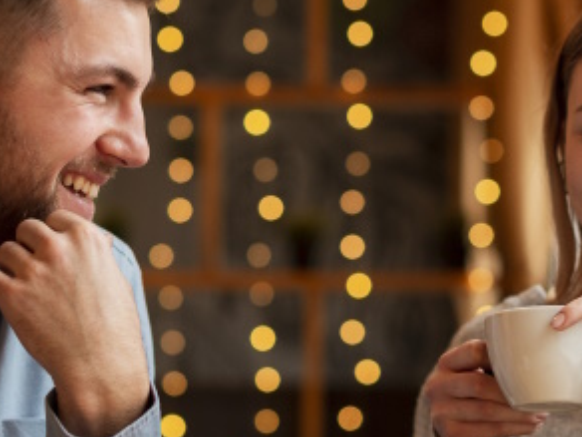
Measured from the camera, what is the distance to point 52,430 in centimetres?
127

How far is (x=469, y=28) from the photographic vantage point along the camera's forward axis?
199 inches

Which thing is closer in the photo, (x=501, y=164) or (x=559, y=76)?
(x=559, y=76)

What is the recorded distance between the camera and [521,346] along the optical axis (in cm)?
110

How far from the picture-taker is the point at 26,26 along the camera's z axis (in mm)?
1506

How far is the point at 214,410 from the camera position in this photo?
4.98 m

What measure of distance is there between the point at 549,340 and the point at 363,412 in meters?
3.94

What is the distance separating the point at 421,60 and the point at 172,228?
3.11ft

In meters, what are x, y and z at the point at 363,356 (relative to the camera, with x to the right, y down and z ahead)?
(0.23, 0.43, 5.01)

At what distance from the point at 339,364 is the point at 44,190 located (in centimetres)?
358

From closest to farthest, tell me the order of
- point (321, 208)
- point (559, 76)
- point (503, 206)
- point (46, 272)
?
point (46, 272) < point (559, 76) < point (503, 206) < point (321, 208)

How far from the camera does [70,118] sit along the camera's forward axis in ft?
4.85

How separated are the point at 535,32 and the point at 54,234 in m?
2.84

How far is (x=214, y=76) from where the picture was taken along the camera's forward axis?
5088 mm

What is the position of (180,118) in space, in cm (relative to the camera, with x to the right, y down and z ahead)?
(-34, -31, 506)

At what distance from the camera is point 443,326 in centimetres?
501

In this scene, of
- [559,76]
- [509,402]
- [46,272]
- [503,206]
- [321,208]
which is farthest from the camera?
[321,208]

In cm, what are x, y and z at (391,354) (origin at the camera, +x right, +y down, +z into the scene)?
(31, 42, 500)

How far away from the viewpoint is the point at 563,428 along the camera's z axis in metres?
1.51

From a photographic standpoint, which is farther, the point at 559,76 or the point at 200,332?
the point at 200,332

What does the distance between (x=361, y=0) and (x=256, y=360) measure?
1.19 meters

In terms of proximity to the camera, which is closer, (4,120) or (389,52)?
(4,120)

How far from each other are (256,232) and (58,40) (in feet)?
11.6
